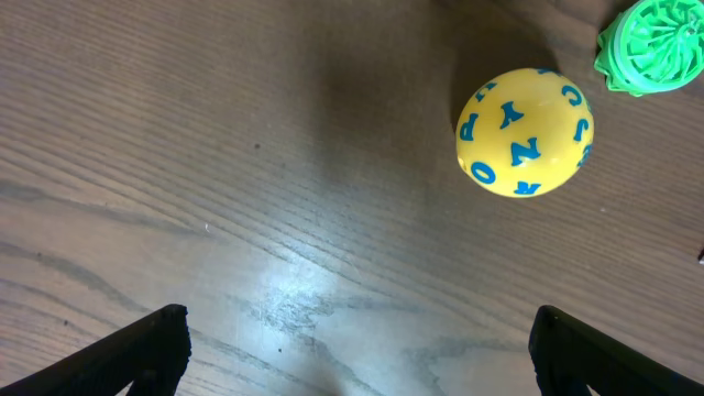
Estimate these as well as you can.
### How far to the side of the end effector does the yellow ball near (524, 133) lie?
8 centimeters to the right

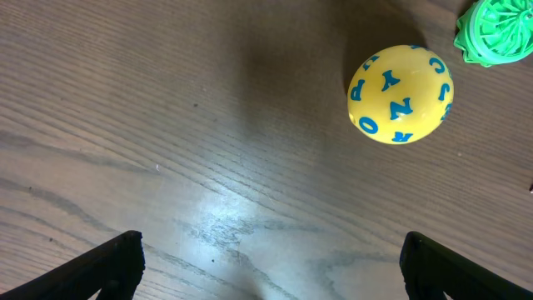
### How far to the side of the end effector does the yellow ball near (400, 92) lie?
8 centimeters to the right

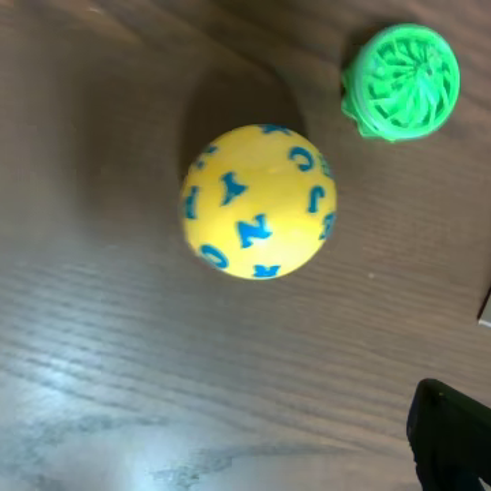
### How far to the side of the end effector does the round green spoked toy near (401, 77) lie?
10 centimeters to the right

